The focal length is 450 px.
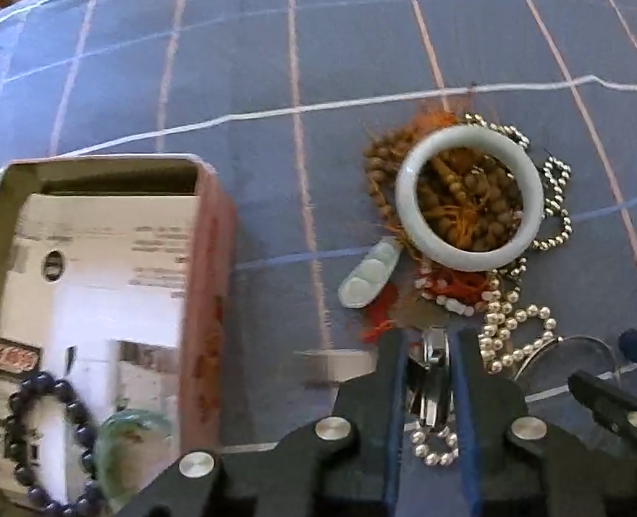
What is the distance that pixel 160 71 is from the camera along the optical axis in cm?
28.0

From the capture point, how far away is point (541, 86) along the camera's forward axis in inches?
9.73

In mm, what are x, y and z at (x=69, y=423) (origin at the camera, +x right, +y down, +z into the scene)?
(-149, 95, 217)

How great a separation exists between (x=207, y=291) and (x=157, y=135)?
12.1 cm

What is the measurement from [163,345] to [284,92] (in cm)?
16.4

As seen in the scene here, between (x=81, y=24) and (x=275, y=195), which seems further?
(x=81, y=24)

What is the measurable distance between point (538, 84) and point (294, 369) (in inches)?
9.06

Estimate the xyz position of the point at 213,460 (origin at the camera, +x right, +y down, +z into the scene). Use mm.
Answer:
(-21, 37, 75)

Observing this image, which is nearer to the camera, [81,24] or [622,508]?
[622,508]

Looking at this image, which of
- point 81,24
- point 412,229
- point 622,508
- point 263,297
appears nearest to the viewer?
point 622,508

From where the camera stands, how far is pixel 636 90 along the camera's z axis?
9.51 inches

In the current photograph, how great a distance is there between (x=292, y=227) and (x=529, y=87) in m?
0.175

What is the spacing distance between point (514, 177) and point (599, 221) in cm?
6.4

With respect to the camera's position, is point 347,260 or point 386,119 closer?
point 347,260

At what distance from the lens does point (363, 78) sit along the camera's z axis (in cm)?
26.1

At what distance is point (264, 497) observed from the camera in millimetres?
65

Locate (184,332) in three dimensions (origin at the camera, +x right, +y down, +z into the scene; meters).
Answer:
(-0.057, 0.031, 0.180)

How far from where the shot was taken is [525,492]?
62 mm

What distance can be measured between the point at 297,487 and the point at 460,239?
0.164 metres

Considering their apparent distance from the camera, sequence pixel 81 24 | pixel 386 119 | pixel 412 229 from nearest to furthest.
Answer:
pixel 412 229
pixel 386 119
pixel 81 24

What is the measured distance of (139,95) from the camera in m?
0.275

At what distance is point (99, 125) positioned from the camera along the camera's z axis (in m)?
0.272

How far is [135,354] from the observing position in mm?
226
